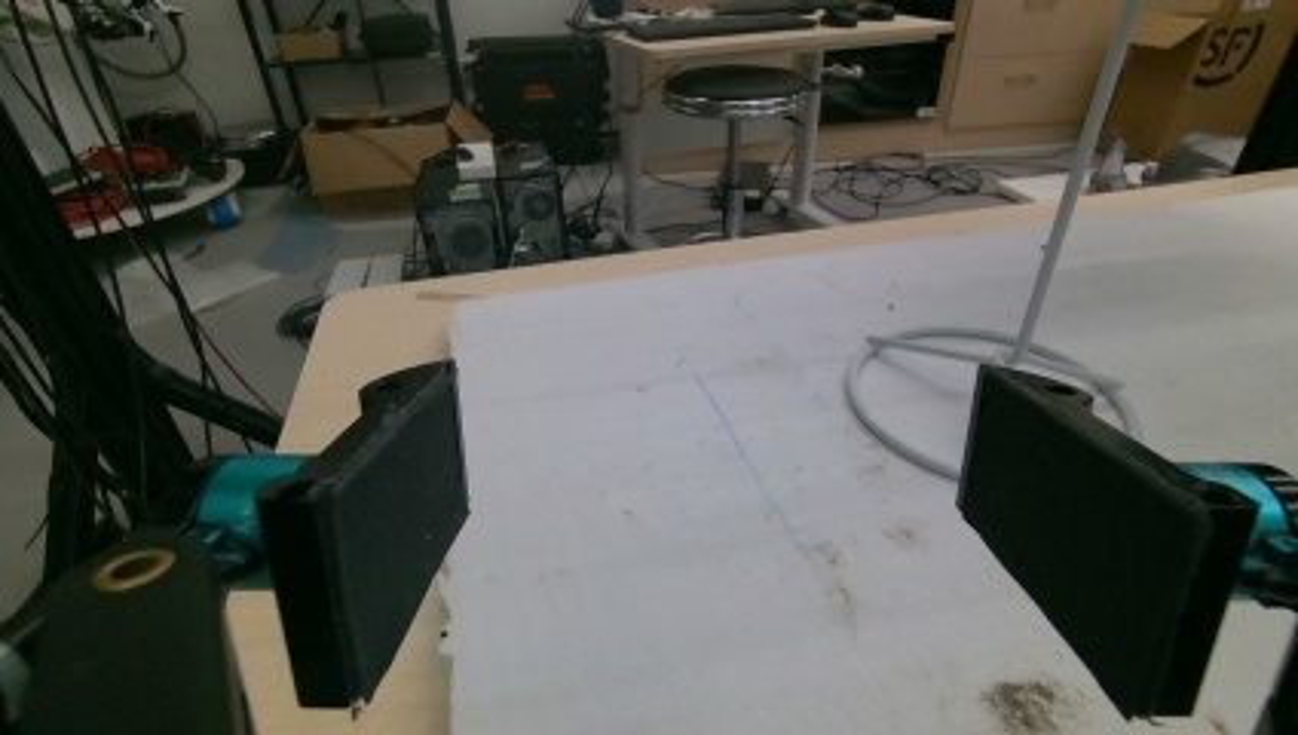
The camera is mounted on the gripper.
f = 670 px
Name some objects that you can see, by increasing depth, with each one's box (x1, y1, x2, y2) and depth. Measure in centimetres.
1. white foam sheet: [444, 193, 1298, 735], 28.2 cm
2. wooden desk: [230, 172, 1298, 732], 45.9 cm
3. round black stool: [664, 64, 811, 239], 138.4 cm
4. black computer speaker: [432, 199, 502, 273], 152.3 cm
5. black computer speaker: [499, 144, 569, 263], 168.8 cm
6. wooden desk: [606, 15, 952, 248], 186.8 cm
7. white foam sheet: [116, 257, 279, 328], 187.8 cm
8. cardboard box: [1105, 0, 1298, 159], 225.2 cm
9. cardboard box: [300, 101, 490, 214], 232.3 cm
10. cardboard box: [276, 28, 346, 61], 252.2 cm
11. wooden drawer cabinet: [946, 0, 1111, 129], 264.2 cm
12. black metal shelf: [236, 0, 465, 132], 269.3 cm

